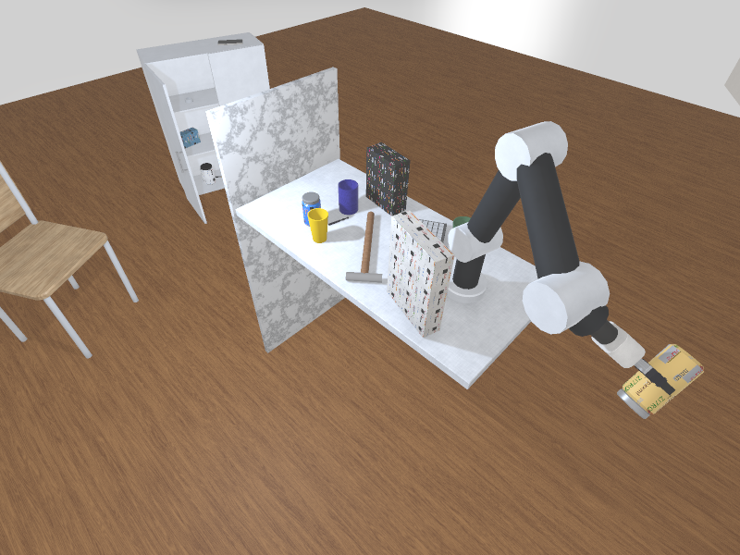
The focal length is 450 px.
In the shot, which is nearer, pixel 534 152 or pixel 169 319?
pixel 534 152

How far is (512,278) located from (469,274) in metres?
0.207

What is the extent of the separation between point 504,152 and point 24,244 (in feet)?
7.280

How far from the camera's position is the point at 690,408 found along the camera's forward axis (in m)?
2.064

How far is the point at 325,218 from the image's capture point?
143.0 centimetres

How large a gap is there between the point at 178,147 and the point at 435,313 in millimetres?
2154

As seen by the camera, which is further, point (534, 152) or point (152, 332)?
point (152, 332)

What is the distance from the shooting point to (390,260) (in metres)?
1.246

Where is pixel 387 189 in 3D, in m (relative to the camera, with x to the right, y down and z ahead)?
(0.059, -0.307, 1.560)

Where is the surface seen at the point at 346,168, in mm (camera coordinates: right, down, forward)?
(-96, -443, 1833)

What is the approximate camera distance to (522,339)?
7.645 ft

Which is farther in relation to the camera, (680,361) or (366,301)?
(366,301)

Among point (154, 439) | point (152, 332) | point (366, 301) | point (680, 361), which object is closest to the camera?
point (680, 361)

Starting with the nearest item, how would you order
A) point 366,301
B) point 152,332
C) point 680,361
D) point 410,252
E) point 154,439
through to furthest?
point 680,361, point 410,252, point 366,301, point 154,439, point 152,332

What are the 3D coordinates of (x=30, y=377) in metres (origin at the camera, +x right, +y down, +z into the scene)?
(-1.599, 0.473, 2.120)

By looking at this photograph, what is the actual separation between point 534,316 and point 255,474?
1448 mm

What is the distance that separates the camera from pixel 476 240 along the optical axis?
3.839 feet

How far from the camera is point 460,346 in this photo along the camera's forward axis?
47.67 inches

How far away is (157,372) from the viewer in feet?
7.062

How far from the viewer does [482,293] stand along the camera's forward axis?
4.298 feet

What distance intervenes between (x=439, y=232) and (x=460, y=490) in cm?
104.2

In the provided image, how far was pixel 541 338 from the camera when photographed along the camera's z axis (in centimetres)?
233.7

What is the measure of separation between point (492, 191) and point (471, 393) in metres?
1.303
